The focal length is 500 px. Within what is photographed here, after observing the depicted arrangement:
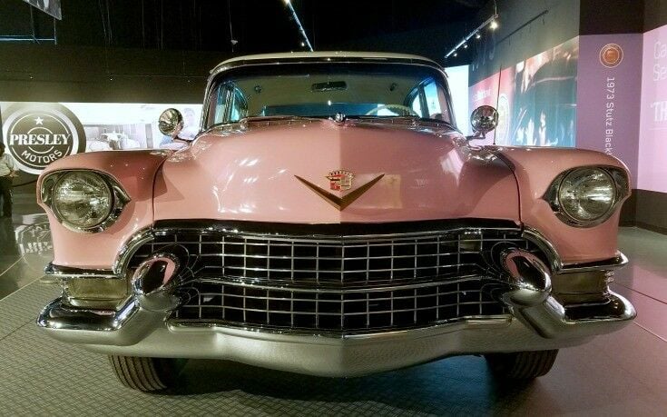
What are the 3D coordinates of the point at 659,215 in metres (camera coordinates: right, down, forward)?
(4.13, 0.09, 6.31)

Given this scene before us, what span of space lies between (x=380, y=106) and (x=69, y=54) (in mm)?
9898

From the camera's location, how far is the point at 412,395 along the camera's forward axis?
224 centimetres

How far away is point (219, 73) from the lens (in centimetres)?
311

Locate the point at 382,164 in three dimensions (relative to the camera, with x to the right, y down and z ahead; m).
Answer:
(0.17, -0.15, 1.72)

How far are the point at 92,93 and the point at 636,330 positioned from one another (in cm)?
1127

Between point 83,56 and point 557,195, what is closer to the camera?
point 557,195

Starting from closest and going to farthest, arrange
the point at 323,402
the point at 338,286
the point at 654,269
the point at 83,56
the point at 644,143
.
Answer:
the point at 338,286, the point at 323,402, the point at 654,269, the point at 644,143, the point at 83,56

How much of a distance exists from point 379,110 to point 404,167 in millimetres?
1631

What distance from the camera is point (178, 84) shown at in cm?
1142

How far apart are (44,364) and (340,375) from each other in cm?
183

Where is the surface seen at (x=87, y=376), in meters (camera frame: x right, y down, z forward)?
(-1.22, 0.83, 2.46)

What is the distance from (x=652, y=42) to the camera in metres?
6.34

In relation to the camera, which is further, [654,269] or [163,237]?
[654,269]

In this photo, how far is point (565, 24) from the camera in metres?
7.35

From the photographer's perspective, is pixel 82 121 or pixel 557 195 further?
pixel 82 121

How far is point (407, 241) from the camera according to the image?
5.54 ft

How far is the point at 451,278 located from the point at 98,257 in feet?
4.10

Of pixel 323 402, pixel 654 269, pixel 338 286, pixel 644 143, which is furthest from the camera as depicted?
pixel 644 143

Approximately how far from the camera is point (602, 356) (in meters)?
2.65

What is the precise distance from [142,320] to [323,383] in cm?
101

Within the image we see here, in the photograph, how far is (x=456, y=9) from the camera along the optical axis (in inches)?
497

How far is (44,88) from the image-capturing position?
1080cm
